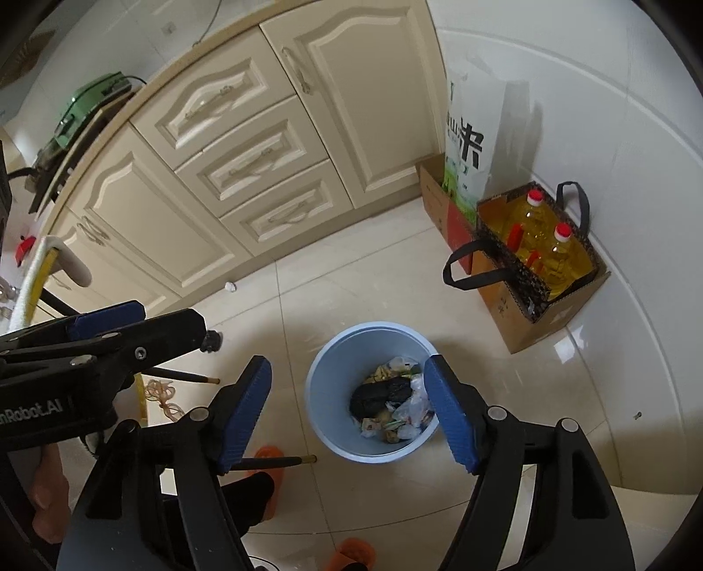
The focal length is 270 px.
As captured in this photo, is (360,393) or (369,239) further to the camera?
(369,239)

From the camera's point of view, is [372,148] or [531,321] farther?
[372,148]

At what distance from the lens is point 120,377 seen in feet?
0.232

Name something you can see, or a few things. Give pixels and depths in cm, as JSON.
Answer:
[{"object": "small white scrap", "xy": [230, 287], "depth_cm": 99.6}, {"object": "pale blue bin", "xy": [334, 374], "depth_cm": 51.2}]

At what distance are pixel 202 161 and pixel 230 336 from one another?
0.603m

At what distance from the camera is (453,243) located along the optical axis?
2.399 ft

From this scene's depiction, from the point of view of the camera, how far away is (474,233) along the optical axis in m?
0.469

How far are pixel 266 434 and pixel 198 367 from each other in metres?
0.406

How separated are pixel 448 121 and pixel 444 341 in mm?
554

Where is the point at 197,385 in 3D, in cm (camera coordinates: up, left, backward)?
(-35.9, 54.5, -85.0)

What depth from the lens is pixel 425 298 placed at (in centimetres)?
73.8

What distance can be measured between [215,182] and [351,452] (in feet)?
2.402

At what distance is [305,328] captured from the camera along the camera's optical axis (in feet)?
2.687

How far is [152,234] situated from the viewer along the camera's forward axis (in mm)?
715

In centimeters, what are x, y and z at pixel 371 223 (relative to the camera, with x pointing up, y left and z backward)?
(23.0, -9.4, -94.1)

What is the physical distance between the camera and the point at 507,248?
0.393 metres

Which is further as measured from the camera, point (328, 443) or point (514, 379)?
point (514, 379)

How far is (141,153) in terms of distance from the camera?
50.0cm
